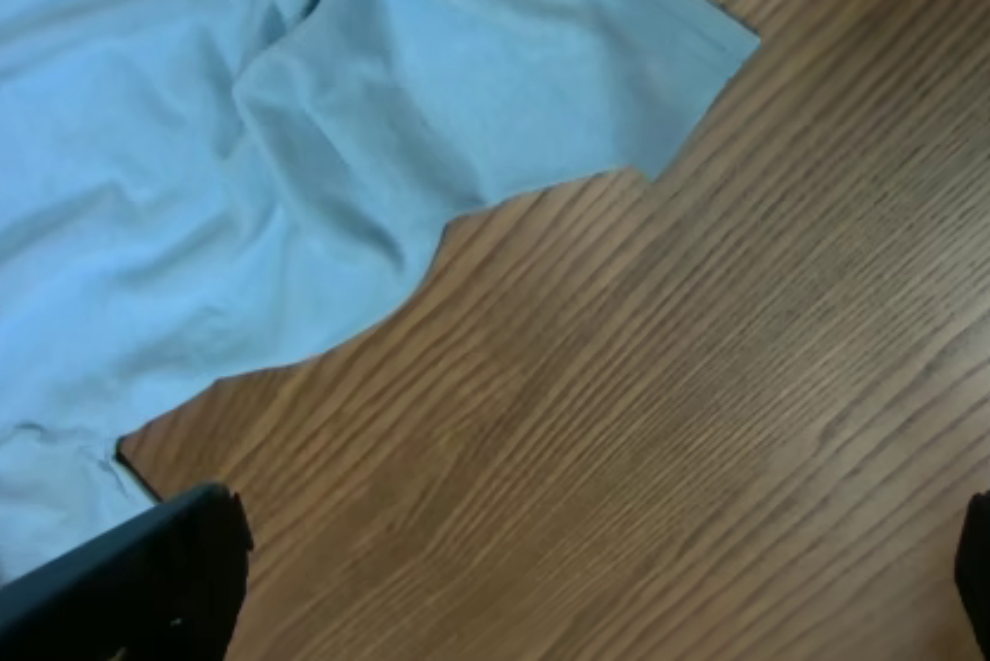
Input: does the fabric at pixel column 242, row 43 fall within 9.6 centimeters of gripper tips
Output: No
